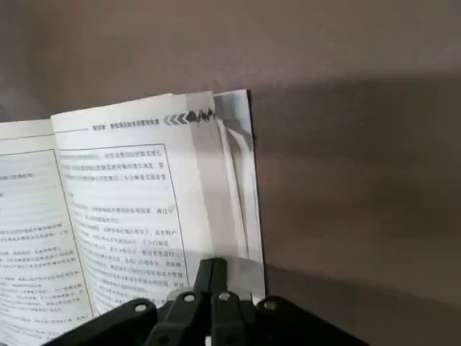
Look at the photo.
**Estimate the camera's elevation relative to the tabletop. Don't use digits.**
Twelve centimetres

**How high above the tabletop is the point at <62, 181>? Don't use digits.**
Four centimetres

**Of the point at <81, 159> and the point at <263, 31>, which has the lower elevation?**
The point at <263, 31>

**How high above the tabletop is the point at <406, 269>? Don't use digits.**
Zero centimetres

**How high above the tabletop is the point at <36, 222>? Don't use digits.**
Five centimetres

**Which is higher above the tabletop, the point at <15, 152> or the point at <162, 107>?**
The point at <15, 152>

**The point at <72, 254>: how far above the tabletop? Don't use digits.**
Four centimetres

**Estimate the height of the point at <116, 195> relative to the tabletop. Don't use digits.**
Three centimetres

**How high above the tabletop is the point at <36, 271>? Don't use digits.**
Six centimetres

